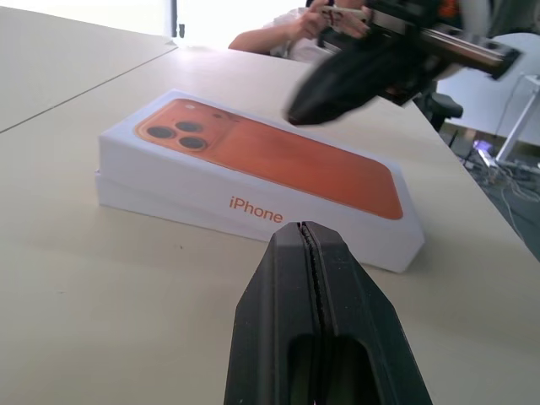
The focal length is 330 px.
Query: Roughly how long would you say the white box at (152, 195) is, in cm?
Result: roughly 18.1 centimeters
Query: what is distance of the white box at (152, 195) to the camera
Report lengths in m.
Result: roughly 0.188 meters
